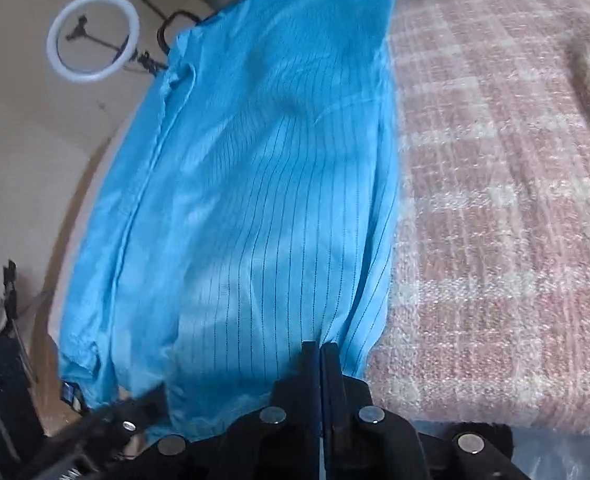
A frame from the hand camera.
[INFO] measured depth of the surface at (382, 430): 6.6 centimeters.
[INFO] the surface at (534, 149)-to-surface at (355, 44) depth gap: 8.5 centimeters.
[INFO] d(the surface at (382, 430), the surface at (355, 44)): 22.8 centimeters.
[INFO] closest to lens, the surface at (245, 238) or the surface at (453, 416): The surface at (453, 416).
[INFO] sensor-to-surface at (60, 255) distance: 193.9 centimeters.
